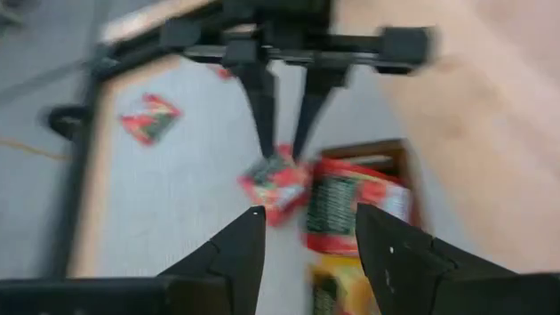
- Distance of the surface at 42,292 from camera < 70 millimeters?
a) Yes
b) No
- a
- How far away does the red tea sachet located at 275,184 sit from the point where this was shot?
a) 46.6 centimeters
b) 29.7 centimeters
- b
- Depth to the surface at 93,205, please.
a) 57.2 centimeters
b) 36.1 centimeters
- b
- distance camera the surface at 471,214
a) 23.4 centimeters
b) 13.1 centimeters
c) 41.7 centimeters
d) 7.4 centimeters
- a
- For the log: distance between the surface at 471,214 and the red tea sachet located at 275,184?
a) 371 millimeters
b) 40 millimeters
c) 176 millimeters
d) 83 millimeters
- c
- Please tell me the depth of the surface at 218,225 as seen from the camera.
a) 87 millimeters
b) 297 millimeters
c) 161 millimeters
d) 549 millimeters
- b
